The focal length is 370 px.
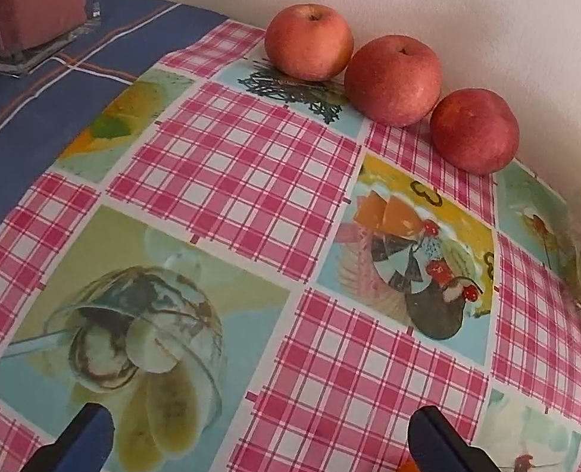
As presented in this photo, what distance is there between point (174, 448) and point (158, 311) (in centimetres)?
6.3

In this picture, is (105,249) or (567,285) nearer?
(105,249)

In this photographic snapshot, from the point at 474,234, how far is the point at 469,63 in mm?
178

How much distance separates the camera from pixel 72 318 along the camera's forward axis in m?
0.146

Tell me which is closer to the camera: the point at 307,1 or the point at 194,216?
the point at 194,216

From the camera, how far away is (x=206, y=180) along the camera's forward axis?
0.203 m

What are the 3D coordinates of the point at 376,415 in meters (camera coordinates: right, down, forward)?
(0.044, 0.085, 0.159)

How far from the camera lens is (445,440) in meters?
0.081

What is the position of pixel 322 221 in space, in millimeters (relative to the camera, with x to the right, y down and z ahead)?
(18, -8, 206)

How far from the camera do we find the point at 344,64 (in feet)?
0.901

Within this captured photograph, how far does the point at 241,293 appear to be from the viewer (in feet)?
0.570

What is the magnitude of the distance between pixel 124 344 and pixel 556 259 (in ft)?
1.128

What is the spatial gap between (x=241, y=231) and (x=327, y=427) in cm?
10.7

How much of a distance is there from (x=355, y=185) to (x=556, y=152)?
0.263m

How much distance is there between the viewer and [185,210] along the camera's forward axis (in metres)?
0.190

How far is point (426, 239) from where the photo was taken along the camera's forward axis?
0.728 feet

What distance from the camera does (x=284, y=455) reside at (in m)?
0.139

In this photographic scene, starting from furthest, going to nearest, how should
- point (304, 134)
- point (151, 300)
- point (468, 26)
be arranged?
point (468, 26) → point (304, 134) → point (151, 300)

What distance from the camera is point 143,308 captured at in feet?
0.520

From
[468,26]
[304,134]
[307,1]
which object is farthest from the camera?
[307,1]

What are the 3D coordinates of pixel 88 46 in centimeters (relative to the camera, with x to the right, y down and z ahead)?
(-17.5, -18.3, 26.6)

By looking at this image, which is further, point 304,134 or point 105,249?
point 304,134

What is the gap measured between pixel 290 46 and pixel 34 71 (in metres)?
0.216
